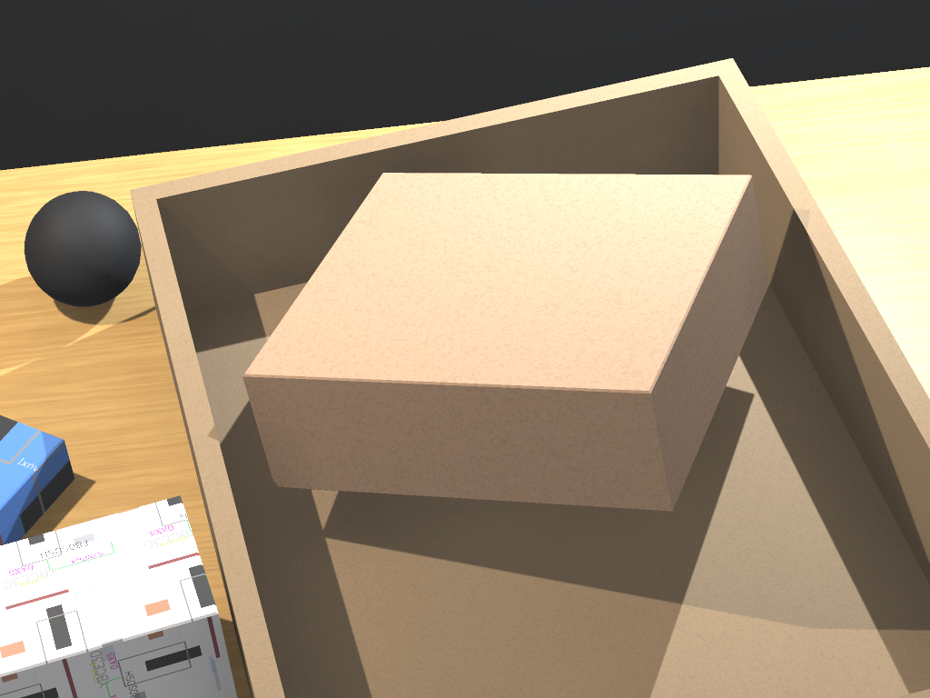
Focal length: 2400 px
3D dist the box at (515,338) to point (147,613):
7 inches.
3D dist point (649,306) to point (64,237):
12 inches.
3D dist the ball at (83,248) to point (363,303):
7 inches.
